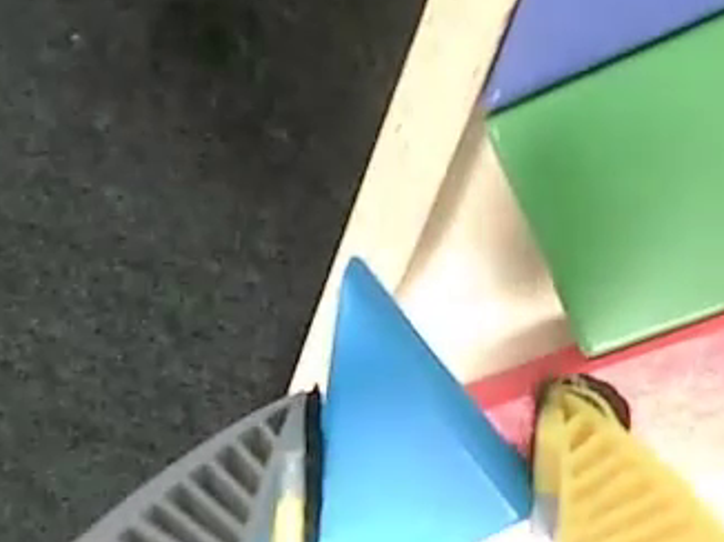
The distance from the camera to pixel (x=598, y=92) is one hundred twenty-four millimetres.
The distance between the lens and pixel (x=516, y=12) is one hundred twenty-two millimetres.
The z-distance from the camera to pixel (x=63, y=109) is one hundred thirty-nine millimetres.
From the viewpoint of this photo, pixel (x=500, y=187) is one hundred thirty millimetres away.
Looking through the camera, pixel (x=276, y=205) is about one hundred forty millimetres away.
